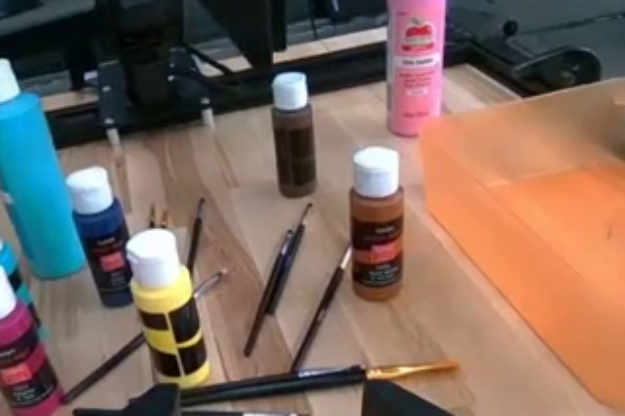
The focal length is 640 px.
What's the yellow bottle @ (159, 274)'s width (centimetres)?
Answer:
~3.2 cm.
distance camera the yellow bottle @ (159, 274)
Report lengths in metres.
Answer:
~0.340 m.
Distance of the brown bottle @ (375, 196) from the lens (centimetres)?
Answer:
~38.2 cm.
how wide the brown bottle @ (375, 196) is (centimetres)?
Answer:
~3.1 cm.
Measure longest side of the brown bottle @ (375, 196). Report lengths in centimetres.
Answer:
~10.1 cm.
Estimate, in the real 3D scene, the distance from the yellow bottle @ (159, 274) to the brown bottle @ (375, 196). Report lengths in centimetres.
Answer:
~14.2 cm.
